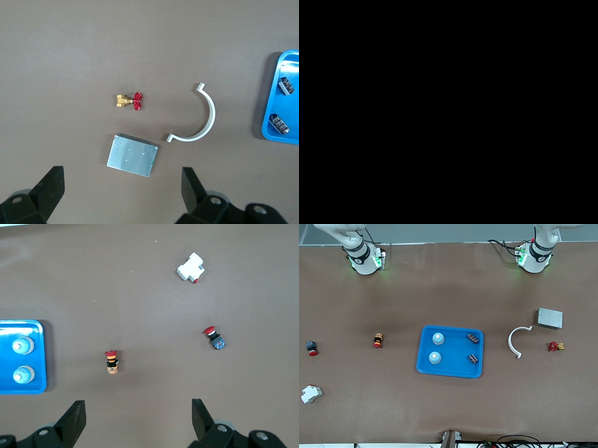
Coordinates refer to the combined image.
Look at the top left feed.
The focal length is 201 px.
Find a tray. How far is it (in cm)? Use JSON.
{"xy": [290, 109], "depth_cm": 59.7}
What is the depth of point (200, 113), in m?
0.604
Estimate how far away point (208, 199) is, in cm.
10.6
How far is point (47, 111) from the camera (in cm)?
60.8
